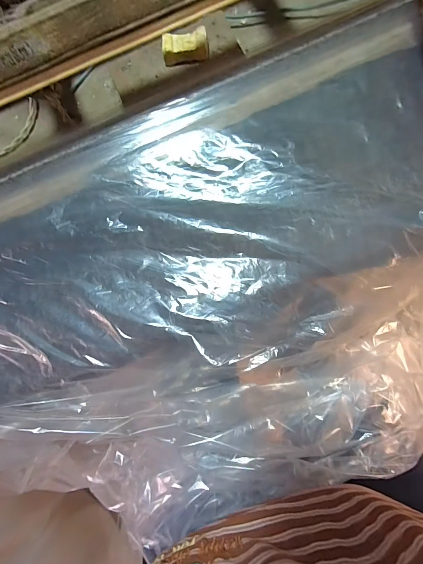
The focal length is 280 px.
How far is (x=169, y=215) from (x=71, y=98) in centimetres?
20.4

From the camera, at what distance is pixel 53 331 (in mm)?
299

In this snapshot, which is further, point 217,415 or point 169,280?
point 217,415

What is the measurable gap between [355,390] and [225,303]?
227mm

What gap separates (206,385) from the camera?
394mm

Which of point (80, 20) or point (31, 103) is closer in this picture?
point (80, 20)

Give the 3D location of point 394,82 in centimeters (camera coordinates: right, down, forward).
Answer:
(19.8, -21.7, 29.9)

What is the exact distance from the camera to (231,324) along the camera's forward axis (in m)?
0.281

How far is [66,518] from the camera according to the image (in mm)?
817

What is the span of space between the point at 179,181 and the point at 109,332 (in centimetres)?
17.8

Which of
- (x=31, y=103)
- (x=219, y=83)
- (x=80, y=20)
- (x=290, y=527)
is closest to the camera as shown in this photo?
(x=80, y=20)

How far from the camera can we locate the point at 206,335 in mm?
275

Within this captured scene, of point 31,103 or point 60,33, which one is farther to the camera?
point 31,103

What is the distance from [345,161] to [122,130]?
242 millimetres

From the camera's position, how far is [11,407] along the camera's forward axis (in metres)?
0.304

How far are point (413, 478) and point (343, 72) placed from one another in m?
0.553

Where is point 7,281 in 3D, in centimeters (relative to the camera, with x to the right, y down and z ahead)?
(-22.6, -0.1, 30.8)

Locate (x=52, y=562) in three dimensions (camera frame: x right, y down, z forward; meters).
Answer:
(-0.408, 0.717, 0.710)

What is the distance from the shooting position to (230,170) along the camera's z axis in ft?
0.973

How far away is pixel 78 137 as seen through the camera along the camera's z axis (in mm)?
301

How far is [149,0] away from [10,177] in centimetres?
22.3

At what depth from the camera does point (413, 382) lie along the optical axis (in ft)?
1.286

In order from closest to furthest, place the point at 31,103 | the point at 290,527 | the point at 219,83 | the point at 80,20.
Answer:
the point at 80,20 → the point at 290,527 → the point at 219,83 → the point at 31,103
